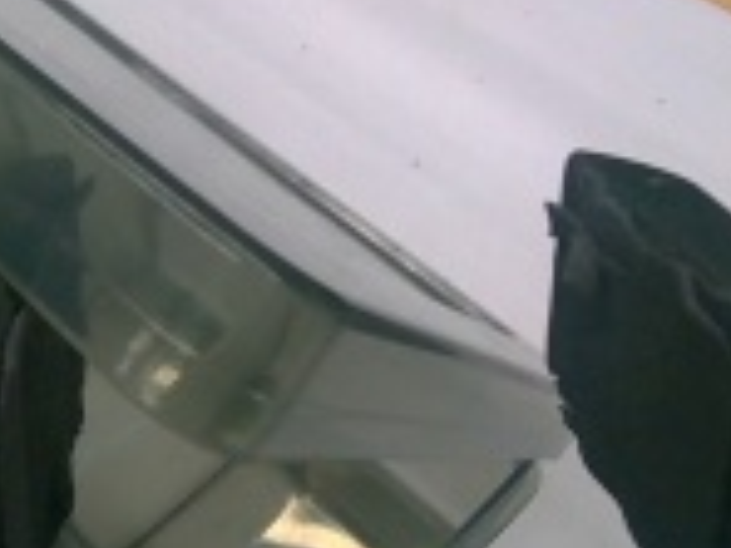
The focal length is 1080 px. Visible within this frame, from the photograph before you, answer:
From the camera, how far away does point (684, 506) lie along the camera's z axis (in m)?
0.080

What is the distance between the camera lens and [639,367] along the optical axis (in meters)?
0.085

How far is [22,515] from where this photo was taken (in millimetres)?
73

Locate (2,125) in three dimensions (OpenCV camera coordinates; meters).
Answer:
(-0.025, -0.010, 0.072)

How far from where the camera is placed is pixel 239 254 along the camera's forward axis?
0.221 feet

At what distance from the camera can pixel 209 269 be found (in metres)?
0.068

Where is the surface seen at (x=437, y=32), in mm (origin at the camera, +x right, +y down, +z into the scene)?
(20, -70, 309)

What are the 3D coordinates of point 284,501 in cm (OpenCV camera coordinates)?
(-1.7, 4.4, 21.6)

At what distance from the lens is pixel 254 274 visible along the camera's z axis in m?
0.067

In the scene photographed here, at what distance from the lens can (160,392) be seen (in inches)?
2.62

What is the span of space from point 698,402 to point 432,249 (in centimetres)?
18.3

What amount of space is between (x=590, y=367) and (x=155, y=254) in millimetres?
40

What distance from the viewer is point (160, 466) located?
212 mm

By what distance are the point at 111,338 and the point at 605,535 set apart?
172mm

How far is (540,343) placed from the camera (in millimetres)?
248

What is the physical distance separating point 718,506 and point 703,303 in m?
0.013

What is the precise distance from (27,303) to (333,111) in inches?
8.50
